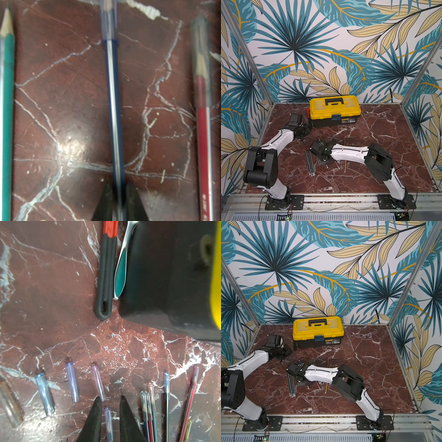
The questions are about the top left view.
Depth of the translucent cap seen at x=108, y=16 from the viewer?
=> roughly 8 centimetres
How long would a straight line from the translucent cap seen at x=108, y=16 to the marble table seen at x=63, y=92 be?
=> roughly 5 centimetres
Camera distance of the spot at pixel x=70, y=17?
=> roughly 9 centimetres
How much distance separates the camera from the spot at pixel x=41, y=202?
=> roughly 10 centimetres
